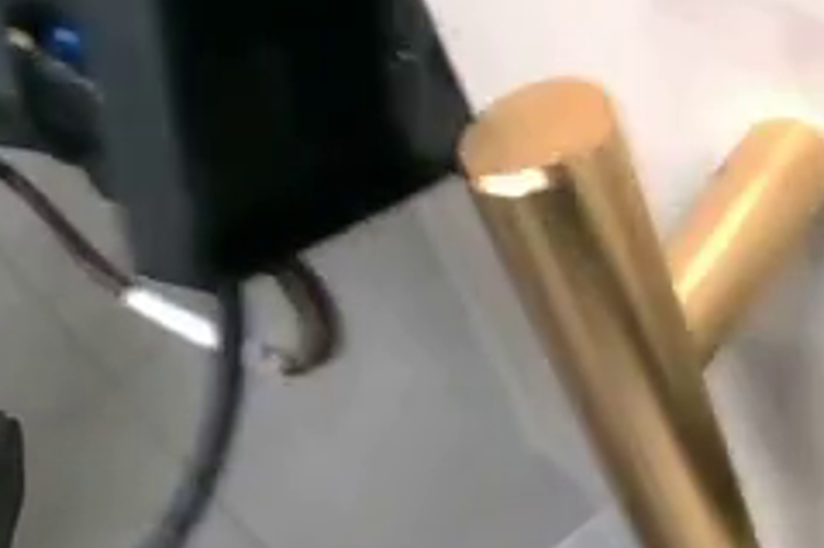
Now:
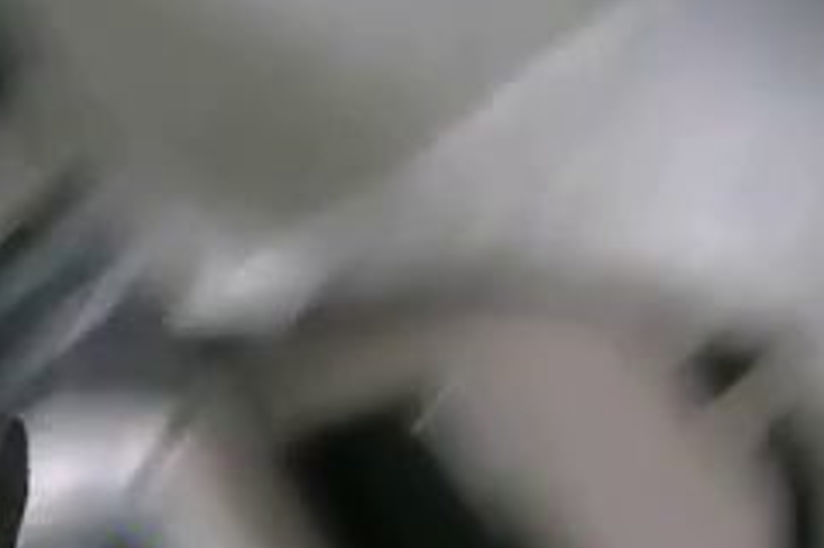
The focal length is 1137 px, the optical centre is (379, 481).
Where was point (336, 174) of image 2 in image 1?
out of view
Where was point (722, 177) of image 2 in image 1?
out of view
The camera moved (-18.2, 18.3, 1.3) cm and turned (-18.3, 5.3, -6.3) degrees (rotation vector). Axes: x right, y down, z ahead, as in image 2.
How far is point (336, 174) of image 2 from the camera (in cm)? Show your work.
In image 1: out of view, so can't triangulate
Estimated depth ≈ 88.9 cm
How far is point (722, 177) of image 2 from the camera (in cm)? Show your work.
In image 1: out of view, so can't triangulate
Estimated depth ≈ 81.9 cm
